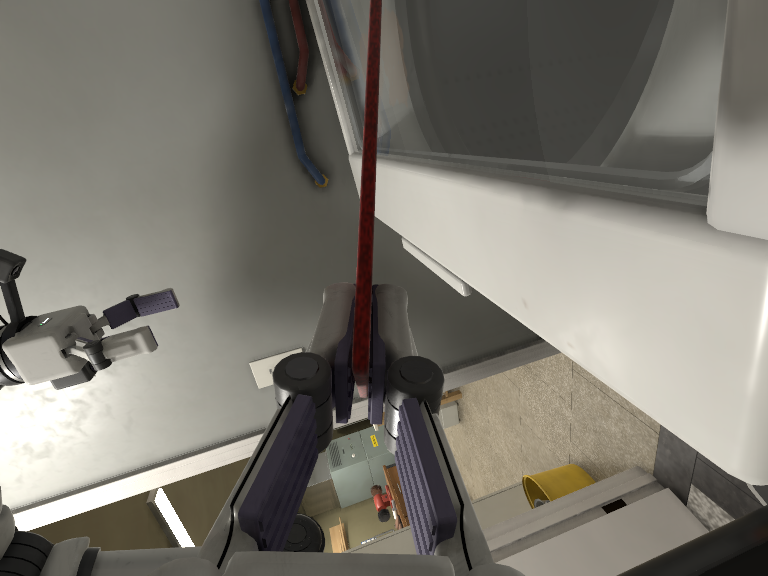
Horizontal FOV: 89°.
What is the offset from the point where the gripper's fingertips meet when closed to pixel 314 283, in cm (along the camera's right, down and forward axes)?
(-13.8, -2.5, 67.3)

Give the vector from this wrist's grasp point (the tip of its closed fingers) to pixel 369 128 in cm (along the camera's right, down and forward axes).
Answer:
(0.3, -6.4, -1.7)

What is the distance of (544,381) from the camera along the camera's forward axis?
2127 mm

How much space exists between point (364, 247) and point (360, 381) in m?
0.039

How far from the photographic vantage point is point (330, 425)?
0.107 m

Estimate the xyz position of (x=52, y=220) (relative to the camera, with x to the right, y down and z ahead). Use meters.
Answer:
(-0.553, -0.112, 0.646)

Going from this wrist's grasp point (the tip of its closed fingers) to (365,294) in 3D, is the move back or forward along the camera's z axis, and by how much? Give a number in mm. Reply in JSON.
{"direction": "back", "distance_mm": 35}

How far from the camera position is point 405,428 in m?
0.088

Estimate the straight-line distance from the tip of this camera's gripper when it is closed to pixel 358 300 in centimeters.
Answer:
3.8

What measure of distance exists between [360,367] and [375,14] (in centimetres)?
12.0

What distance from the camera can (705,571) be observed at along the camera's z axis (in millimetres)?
641

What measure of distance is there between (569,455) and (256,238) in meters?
2.075

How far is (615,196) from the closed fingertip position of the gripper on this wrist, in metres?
0.120

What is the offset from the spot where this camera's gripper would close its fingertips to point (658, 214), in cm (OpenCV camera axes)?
(10.7, -4.3, 0.6)

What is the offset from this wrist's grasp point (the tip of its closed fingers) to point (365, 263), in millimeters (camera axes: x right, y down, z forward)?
(2, -22, -32)

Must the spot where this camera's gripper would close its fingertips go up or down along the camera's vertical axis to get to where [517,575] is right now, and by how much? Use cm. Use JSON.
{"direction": "down", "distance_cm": 2.9}

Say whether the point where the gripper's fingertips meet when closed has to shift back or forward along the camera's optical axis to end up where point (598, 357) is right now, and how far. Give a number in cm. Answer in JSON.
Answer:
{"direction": "forward", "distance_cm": 6.2}

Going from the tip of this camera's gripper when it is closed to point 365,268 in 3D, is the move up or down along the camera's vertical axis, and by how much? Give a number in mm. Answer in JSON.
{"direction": "up", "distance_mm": 21}

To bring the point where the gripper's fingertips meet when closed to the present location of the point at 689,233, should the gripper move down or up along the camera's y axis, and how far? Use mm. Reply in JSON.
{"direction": "up", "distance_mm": 34}

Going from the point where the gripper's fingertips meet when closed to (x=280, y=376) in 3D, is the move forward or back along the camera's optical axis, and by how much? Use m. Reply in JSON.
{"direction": "back", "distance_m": 0.039}
